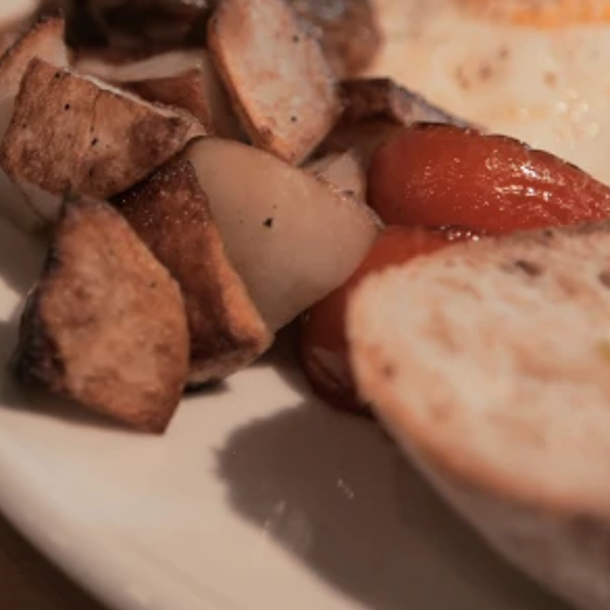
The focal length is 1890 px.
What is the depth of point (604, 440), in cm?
28.7
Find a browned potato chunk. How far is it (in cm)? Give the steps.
Position in the image: (105, 321)
Edges: (69, 200), (136, 427)
Apparent size = sqrt((136 - 69)^2 + (427 - 200)^2) = 237 px
Actual size ≈ 3.9 cm
Depth = focal length * actual size / apparent size = 1890 * 3.9 / 237 = 31.1 cm
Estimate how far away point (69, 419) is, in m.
0.318
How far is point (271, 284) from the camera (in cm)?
32.7
